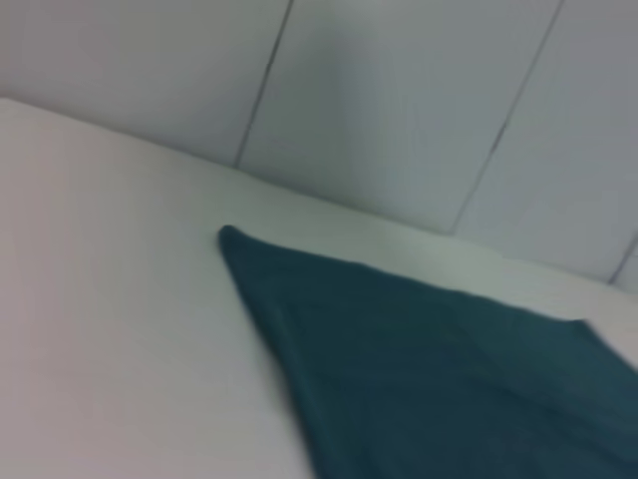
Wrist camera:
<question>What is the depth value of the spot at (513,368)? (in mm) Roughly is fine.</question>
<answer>596</answer>
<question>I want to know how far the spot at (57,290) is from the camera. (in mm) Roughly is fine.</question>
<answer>426</answer>
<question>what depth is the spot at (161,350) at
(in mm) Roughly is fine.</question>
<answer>403</answer>
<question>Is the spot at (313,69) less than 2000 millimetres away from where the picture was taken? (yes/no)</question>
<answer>Yes</answer>
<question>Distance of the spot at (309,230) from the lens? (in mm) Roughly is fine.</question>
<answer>789</answer>
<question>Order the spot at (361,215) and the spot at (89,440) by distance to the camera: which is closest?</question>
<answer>spot at (89,440)</answer>
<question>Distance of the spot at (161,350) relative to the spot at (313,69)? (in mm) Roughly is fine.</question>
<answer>623</answer>
